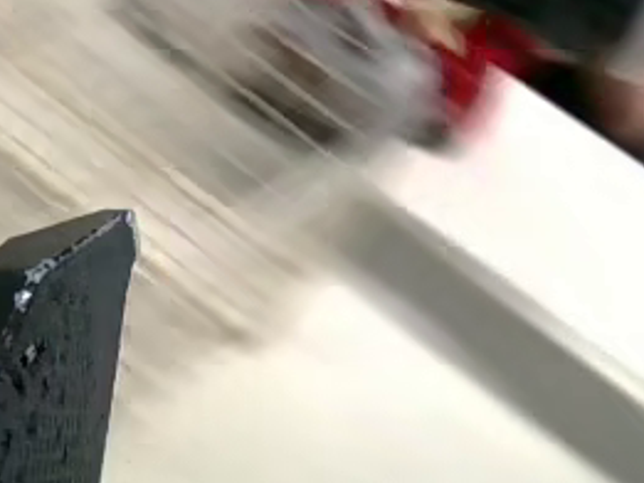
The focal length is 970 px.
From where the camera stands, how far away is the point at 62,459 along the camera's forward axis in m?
0.081

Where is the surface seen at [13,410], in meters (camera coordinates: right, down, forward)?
(-0.022, 0.012, 0.070)

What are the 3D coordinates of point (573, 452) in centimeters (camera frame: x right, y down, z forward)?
(10.2, 8.5, 39.7)

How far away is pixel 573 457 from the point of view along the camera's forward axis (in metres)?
0.396

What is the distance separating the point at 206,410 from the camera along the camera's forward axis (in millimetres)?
317

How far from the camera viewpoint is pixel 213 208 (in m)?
0.407

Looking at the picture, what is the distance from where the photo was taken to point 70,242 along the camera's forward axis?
0.086 metres

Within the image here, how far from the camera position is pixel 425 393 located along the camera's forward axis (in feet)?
1.254

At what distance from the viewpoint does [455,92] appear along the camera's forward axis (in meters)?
0.536

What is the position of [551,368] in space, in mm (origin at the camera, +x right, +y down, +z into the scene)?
(102, 56, 435)

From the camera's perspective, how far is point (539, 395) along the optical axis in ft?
1.364

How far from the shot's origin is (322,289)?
1.305ft
